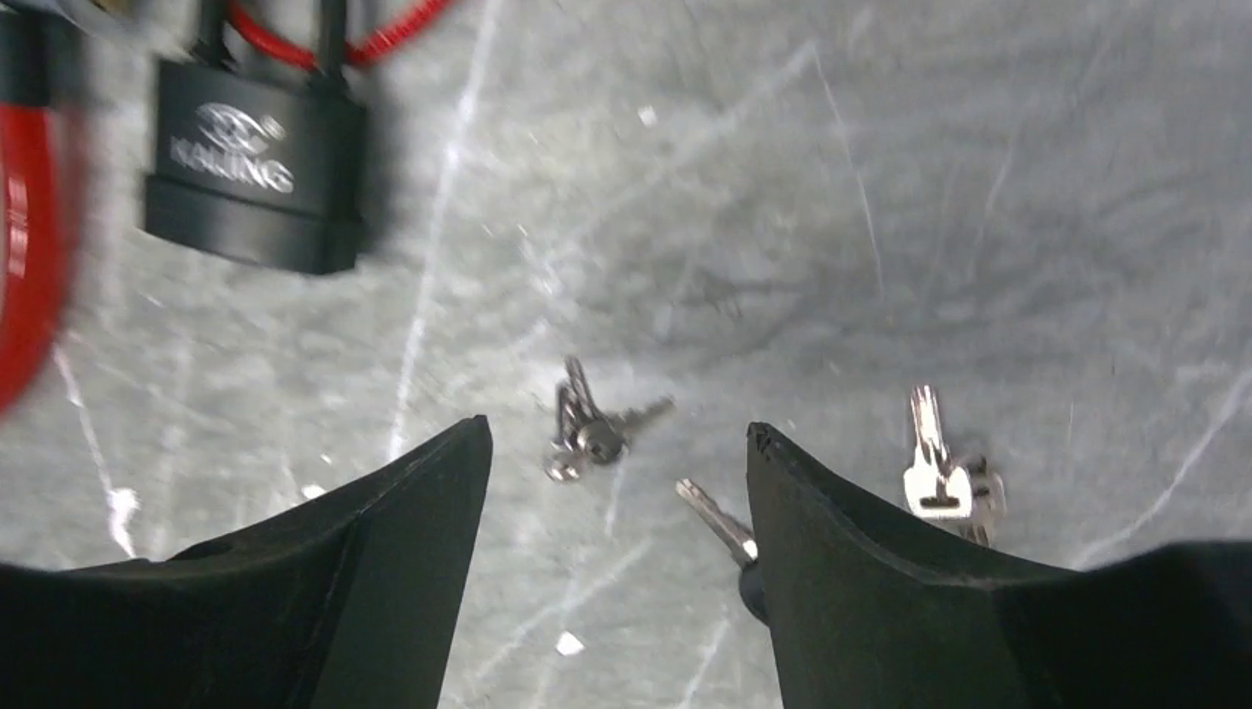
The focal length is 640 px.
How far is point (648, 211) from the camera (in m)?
0.182
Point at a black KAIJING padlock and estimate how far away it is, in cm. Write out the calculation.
Position in the image: (254, 180)
Edge pixels: (155, 134), (364, 137)
Apparent span = √((364 - 155)² + (137 - 134)²) = 209 px
Actual span ≈ 5.3 cm
Depth = focal length · actual span / apparent span = 640 · 5.3 / 209 = 16.2 cm
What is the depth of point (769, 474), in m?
0.114
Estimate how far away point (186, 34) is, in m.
0.183
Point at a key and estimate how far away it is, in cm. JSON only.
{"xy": [728, 528], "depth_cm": 20.9}
